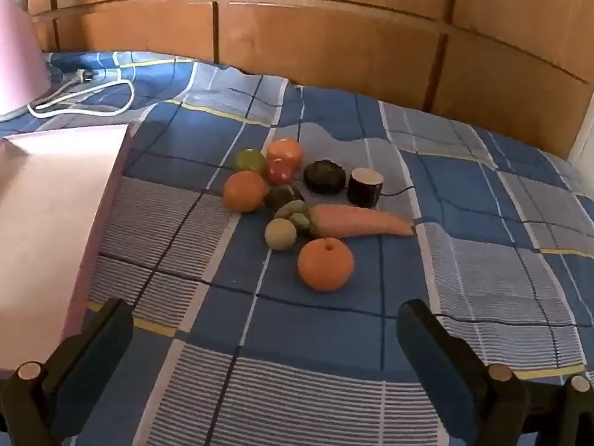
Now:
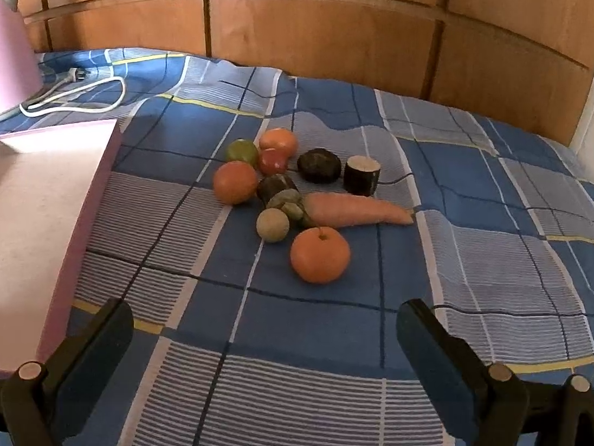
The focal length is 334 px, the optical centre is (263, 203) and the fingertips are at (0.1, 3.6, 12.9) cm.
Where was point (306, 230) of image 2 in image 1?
[313, 240]
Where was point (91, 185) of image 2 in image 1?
[104, 190]
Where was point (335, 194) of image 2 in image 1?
[340, 206]
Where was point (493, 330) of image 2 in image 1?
[487, 338]
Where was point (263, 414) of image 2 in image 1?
[272, 413]
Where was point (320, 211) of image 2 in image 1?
[326, 222]
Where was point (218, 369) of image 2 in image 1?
[229, 371]
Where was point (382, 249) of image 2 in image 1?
[384, 259]
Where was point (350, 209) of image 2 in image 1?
[355, 220]
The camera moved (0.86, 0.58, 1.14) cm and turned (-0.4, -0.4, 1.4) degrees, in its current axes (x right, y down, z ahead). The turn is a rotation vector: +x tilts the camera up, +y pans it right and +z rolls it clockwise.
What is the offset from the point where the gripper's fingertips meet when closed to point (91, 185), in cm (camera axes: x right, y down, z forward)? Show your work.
In image 1: (104, 190)
Lens distortion: too large to triangulate
Depth by eye ≈ 25.4 cm
Right of the camera ≈ -14.5 cm
Down from the camera ≈ -1.5 cm
Offset = (right, down, depth) - fingertips = (-14.5, -1.5, 25.4) - (0.1, 3.6, 12.9) = (-14.6, -5.1, 12.5) cm
If I closed now, would that point be between the fingertips? no
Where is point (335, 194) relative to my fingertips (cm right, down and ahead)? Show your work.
In image 1: (340, 206)
Lens distortion: small
With the camera's turn undone = (340, 206) rotated by (0.4, 0.4, -1.4) degrees = (342, 202)
Parallax in y = 202 - 194 = 8 px, too small to triangulate
Depth by eye ≈ 26.8 cm
Right of the camera = (x - centre x) · depth / focal length = (335 - 263) · 26.8 / 334 = 5.8 cm
Down from the camera = (y - centre y) · depth / focal length = (194 - 203) · 26.8 / 334 = -0.7 cm
Offset = (right, down, depth) - fingertips = (5.8, -0.7, 26.8) - (0.1, 3.6, 12.9) = (5.7, -4.3, 13.9) cm
If I closed now, would that point be between the fingertips? no
